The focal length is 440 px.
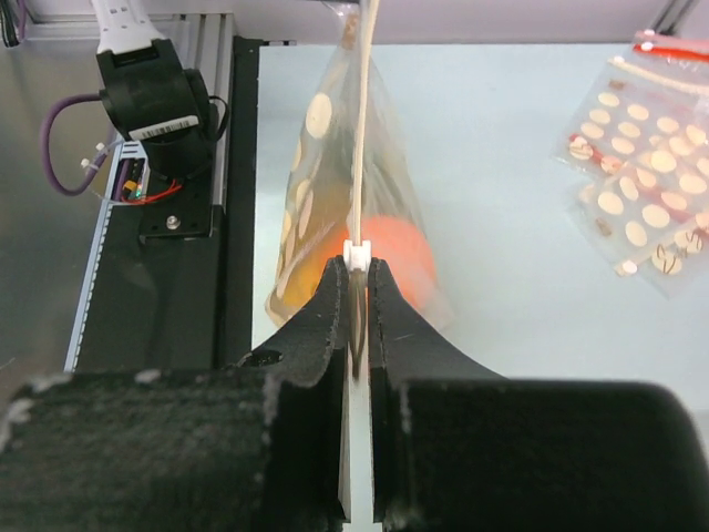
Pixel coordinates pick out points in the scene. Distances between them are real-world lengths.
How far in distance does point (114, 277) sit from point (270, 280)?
15.3cm

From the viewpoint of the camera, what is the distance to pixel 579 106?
586mm

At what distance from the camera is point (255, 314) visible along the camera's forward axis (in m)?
0.42

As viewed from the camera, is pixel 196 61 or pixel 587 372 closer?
pixel 587 372

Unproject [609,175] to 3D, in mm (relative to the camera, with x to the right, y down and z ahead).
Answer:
(300, -111, 515)

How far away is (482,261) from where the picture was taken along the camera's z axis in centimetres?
45.7

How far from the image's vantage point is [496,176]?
51.8cm

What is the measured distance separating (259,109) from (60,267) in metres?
0.30

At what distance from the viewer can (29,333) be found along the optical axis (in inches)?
15.55

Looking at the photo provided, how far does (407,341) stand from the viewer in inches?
3.29

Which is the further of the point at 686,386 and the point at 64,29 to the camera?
the point at 64,29

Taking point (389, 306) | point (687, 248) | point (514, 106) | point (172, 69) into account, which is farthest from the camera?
point (514, 106)

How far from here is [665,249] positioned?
0.46 metres

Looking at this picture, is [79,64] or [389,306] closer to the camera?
[389,306]

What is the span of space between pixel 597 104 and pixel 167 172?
1.841 ft

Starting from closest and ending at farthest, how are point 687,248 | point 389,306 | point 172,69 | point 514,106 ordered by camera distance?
point 389,306 → point 172,69 → point 687,248 → point 514,106

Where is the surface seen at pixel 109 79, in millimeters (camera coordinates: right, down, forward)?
(-212, -160, 363)

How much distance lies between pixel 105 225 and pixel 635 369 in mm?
551

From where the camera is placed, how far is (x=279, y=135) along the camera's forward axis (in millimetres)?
537

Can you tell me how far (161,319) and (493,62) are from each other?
565mm

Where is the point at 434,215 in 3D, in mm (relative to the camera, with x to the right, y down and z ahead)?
(84, -59, 485)

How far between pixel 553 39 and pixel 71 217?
77.7 centimetres

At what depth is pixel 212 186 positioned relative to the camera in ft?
1.58
